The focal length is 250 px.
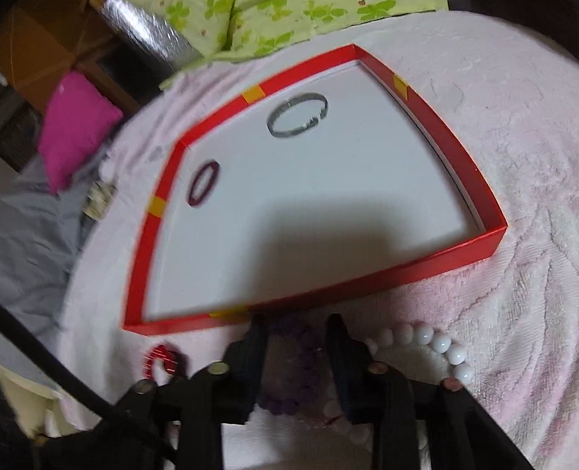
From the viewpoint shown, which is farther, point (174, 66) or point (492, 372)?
point (174, 66)

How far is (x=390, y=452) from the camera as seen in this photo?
38mm

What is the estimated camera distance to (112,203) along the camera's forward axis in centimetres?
49.6

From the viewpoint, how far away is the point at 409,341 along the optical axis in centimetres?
9.8

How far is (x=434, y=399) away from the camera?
0.183 feet

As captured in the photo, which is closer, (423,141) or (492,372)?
(492,372)

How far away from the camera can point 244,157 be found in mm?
231

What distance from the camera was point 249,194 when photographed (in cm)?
19.9

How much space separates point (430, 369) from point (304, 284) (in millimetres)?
81

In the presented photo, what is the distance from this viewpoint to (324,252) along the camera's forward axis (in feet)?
0.466

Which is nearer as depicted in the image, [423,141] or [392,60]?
[423,141]

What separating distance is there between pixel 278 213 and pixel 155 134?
0.471 meters

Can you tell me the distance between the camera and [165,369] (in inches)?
6.08

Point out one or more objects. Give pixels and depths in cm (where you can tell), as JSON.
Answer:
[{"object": "magenta pillow", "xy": [74, 127]}, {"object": "purple bead bracelet", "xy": [290, 329]}, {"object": "red box", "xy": [330, 286], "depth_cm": 10.2}, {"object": "dark red ring", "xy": [192, 191]}, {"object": "white bead bracelet", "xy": [439, 341]}, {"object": "silver bangle", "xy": [274, 125]}]

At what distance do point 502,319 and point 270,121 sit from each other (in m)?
0.249

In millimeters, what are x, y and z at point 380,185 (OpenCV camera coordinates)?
(55, -31, 144)

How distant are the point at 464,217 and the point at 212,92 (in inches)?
20.22

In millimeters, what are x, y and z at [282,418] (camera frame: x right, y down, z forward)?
(-4, 96, 107)
